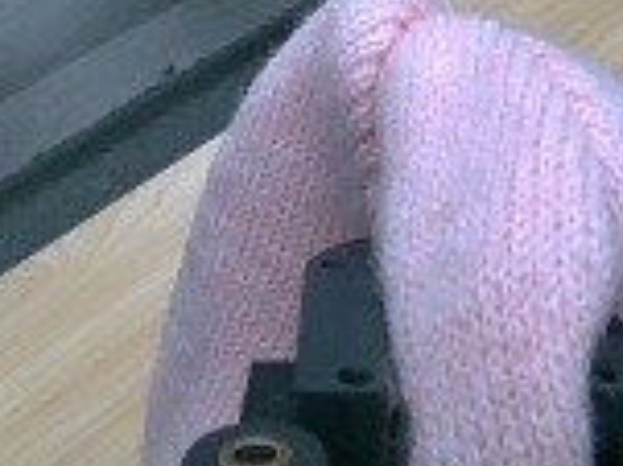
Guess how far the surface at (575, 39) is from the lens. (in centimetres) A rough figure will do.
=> 63 cm
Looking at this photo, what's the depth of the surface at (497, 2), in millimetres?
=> 678 mm
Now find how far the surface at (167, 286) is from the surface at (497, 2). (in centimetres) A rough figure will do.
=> 35 cm
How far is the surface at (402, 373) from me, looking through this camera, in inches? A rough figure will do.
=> 3 in
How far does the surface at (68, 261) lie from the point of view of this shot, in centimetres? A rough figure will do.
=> 54 cm
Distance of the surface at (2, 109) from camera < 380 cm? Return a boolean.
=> true
